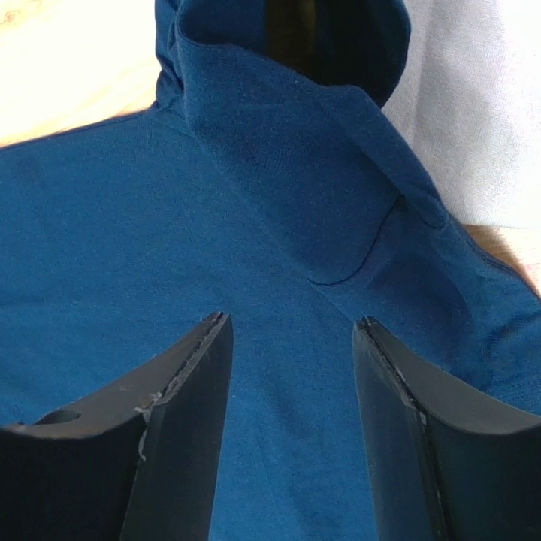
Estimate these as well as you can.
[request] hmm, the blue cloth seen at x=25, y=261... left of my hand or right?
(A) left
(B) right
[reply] (A) left
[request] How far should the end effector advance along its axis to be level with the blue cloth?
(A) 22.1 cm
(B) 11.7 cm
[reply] (B) 11.7 cm
